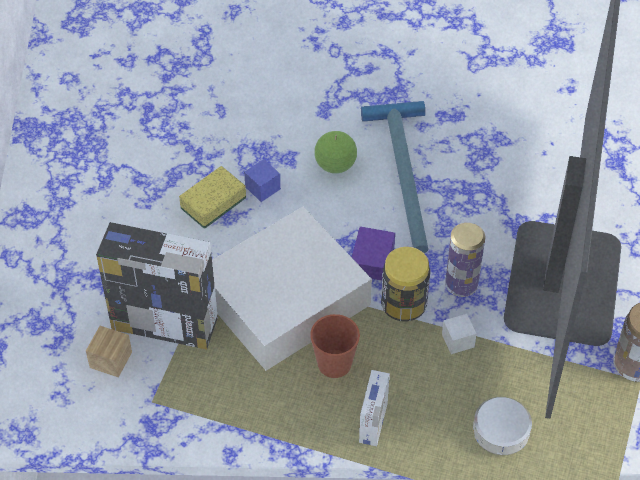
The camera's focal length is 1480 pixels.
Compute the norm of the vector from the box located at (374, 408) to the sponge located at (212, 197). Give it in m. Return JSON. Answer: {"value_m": 0.50}
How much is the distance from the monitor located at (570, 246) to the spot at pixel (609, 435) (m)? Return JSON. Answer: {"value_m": 0.29}
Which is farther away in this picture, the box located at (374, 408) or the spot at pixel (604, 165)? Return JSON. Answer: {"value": "spot at pixel (604, 165)"}
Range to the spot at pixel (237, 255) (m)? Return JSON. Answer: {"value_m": 2.32}
